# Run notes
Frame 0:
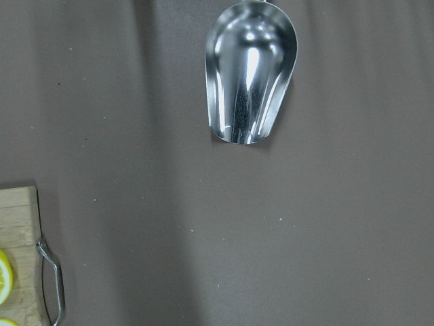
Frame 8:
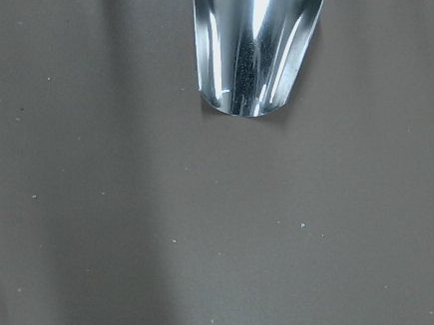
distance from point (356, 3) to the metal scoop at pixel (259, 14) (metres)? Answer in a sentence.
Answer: Point (356, 3) and the metal scoop at pixel (259, 14) sit about 0.09 m from each other.
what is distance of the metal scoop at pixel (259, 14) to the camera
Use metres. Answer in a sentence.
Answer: From where the picture was taken, the metal scoop at pixel (259, 14) is about 0.34 m away.
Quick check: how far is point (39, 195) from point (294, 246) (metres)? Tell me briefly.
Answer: The distance separating point (39, 195) and point (294, 246) is roughly 0.21 m.
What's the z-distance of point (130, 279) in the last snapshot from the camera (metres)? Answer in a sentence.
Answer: Point (130, 279) in the last snapshot appears at a camera distance of 0.37 m.
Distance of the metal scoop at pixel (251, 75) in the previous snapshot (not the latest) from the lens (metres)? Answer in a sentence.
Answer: The range from the camera to the metal scoop at pixel (251, 75) in the previous snapshot (not the latest) is 0.34 m.
